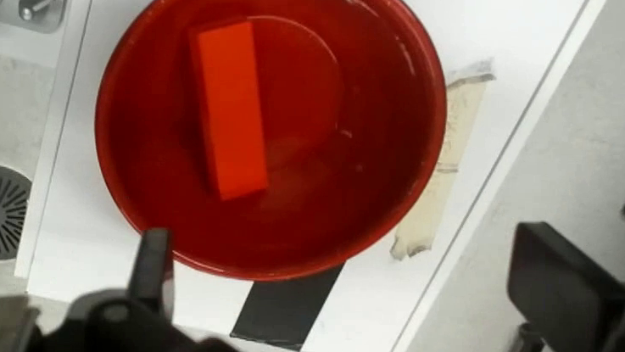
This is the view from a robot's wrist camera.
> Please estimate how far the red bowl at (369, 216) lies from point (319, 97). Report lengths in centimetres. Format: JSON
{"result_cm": 6.6}
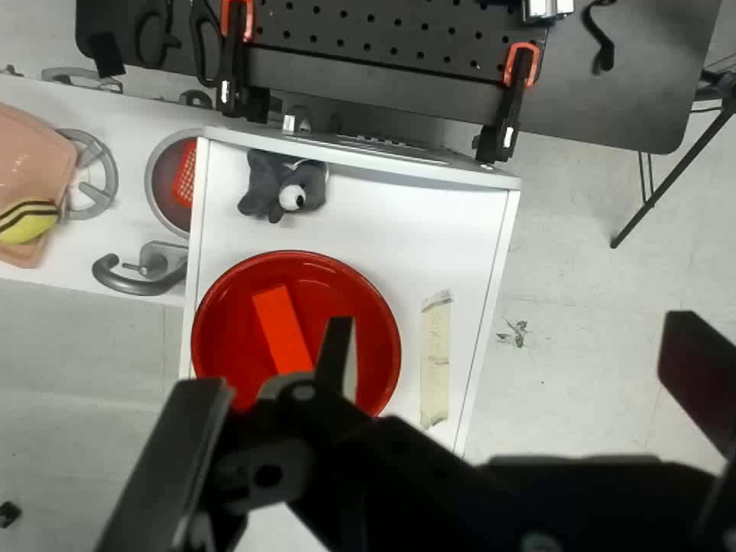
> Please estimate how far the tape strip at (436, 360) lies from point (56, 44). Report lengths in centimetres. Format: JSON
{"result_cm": 117.6}
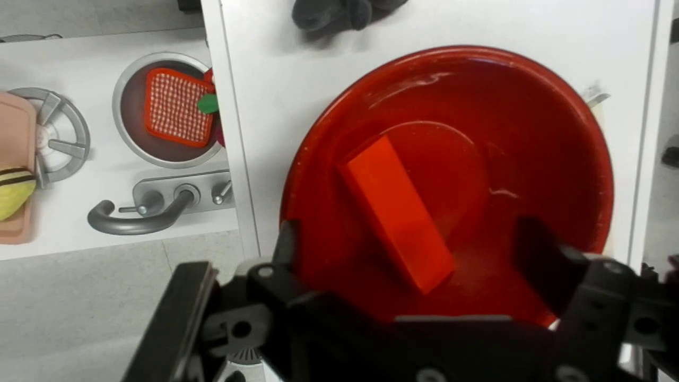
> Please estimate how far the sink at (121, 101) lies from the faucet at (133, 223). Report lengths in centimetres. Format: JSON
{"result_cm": 21.0}
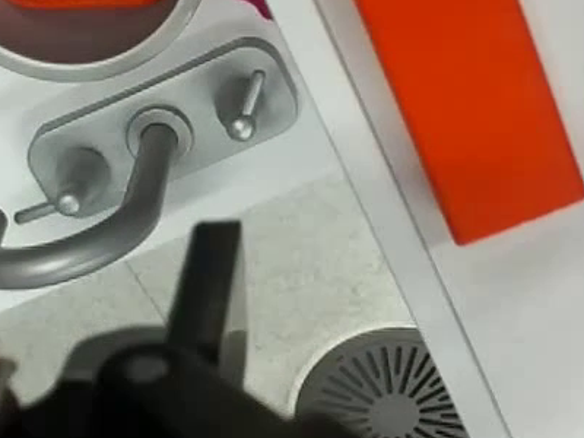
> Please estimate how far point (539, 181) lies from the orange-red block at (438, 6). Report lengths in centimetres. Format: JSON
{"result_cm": 4.3}
